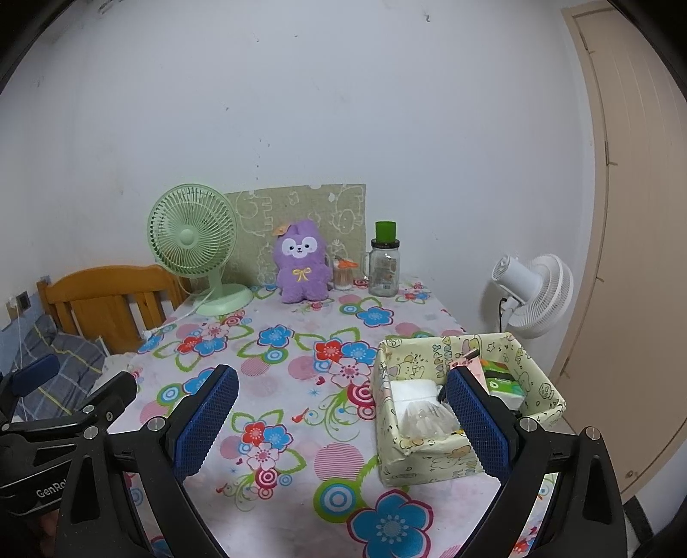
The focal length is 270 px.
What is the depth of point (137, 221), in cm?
64.3
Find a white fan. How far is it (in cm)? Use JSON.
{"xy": [537, 285], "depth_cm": 64.6}
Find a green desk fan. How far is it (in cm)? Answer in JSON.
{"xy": [192, 223], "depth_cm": 47.6}
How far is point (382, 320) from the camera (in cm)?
56.3
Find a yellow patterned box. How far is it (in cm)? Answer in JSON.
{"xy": [406, 462], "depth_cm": 18.8}
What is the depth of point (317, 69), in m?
0.54
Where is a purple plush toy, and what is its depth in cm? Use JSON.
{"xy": [304, 276], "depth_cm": 63.9}
